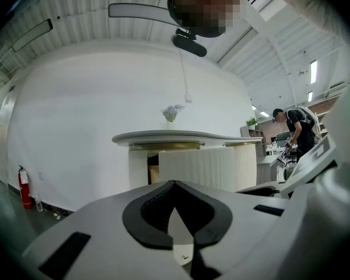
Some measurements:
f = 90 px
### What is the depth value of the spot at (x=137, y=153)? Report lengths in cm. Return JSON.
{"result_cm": 34.7}

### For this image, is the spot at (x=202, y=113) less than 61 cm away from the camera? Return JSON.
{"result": false}

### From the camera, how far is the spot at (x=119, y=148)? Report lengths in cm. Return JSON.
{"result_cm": 71.4}

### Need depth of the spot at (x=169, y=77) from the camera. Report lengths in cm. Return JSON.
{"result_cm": 101.8}

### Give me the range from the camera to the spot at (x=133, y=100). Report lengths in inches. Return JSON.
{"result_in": 32.1}

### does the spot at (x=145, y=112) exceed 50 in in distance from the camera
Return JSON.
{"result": false}

